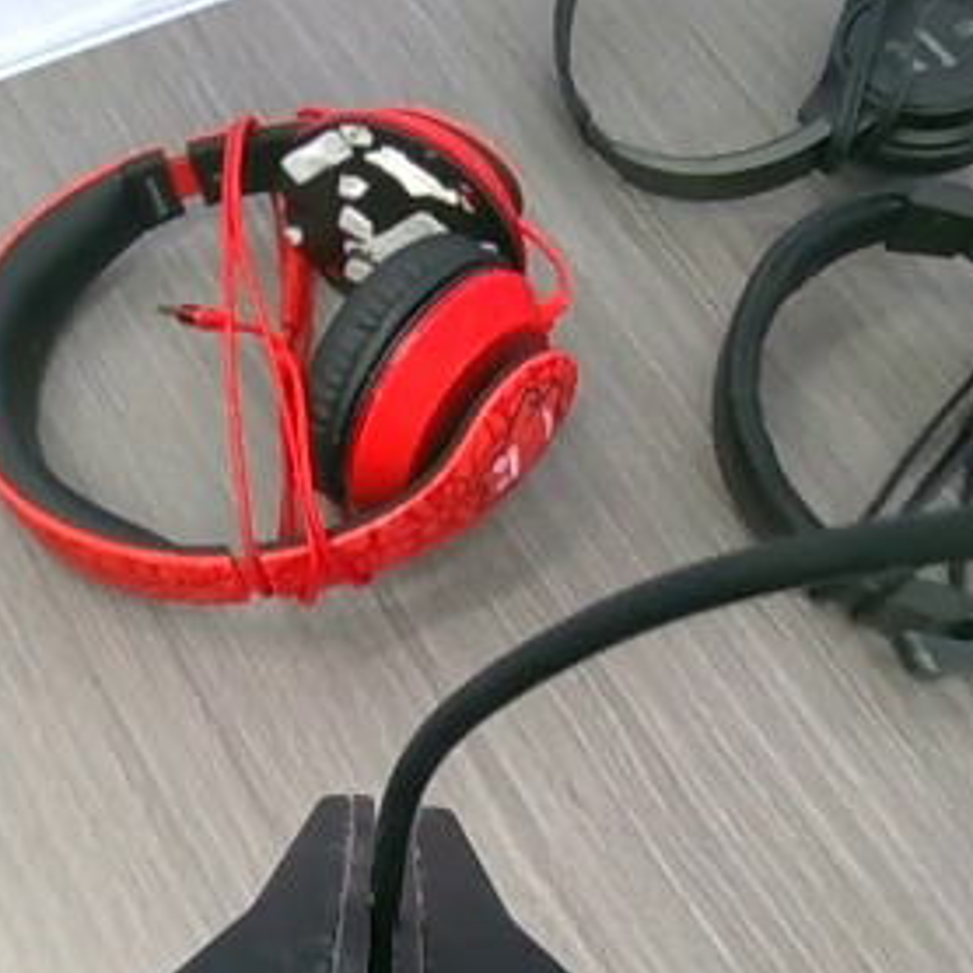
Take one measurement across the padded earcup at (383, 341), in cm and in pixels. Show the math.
Physical size ≈ 7.4 cm
Edge pixels: (315, 450), (451, 234)
Apparent size = √((451 - 315)² + (450 - 234)²) = 255 px
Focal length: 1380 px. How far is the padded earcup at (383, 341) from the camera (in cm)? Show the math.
Depth = focal length · physical size / apparent size = 1380 · 7.4 / 255 = 40.0 cm
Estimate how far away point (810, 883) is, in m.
0.419
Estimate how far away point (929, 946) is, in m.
0.414
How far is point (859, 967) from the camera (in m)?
0.410
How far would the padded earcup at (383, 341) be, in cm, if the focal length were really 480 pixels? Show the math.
Depth = focal length · physical size / apparent size = 480 · 7.4 / 255 = 13.9 cm
